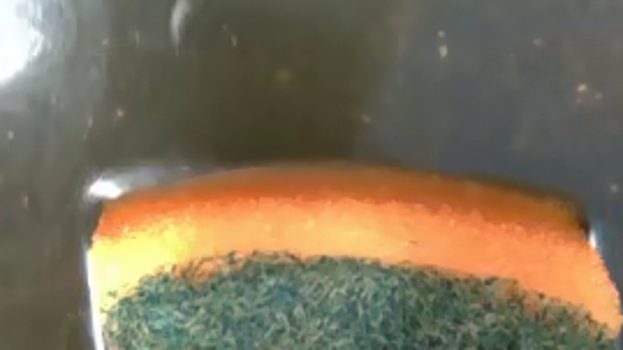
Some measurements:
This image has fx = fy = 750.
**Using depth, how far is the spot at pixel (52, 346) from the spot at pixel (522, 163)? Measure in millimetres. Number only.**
65

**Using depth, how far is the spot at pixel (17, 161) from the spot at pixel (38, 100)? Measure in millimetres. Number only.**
8

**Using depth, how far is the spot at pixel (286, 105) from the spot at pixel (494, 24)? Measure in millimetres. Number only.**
28

